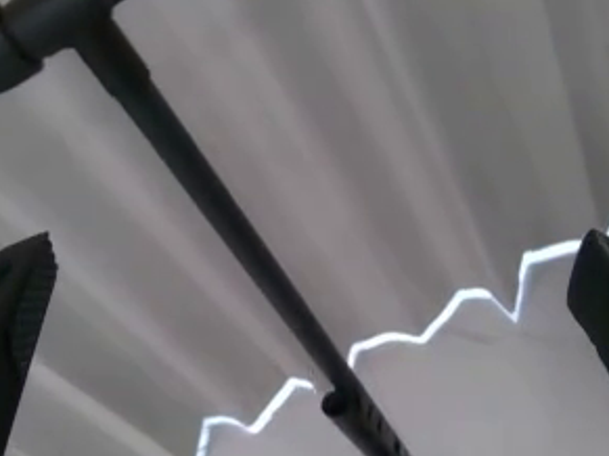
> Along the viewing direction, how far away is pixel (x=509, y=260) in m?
Roughly 1.4 m from the viewpoint.
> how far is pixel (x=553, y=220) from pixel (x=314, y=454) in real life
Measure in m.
I get 0.6 m.
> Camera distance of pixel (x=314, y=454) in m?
Roughly 1.3 m from the viewpoint.
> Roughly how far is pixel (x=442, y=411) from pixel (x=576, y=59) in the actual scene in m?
approx 0.6 m
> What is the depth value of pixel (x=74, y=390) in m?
Depth: 1.2 m.
